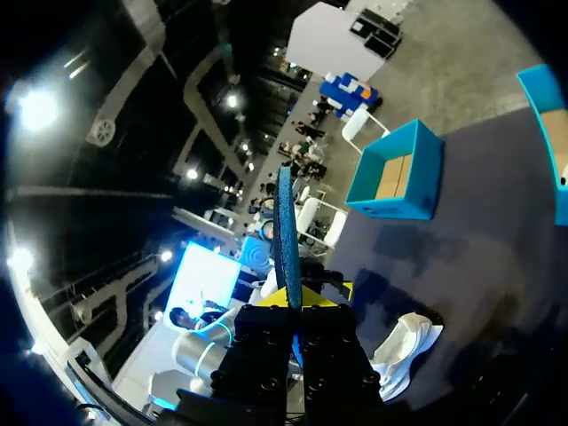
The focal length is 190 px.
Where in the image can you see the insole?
[286, 232]

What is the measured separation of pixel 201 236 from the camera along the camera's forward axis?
19.416 ft

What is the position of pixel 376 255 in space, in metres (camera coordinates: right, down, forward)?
(0.306, 0.140, 0.658)

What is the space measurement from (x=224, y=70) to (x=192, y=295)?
21.725ft

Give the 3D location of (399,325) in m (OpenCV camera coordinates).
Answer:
(0.229, 0.237, 0.318)

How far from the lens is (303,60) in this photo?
4569mm

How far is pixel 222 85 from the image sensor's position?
16.027ft

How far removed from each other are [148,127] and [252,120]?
4.232 meters

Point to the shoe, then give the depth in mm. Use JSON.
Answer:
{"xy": [404, 351], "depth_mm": 310}

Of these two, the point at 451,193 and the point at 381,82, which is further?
the point at 381,82

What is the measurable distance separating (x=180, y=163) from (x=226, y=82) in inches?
129.57

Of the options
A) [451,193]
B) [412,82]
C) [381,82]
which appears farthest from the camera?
[381,82]

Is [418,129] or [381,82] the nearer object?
[418,129]

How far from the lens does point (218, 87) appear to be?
15.763 ft

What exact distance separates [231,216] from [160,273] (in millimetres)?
3474

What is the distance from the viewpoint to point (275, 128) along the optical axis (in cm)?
686.8

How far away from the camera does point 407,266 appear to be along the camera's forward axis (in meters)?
0.486

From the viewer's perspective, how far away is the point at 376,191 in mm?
816

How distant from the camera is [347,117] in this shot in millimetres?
3668
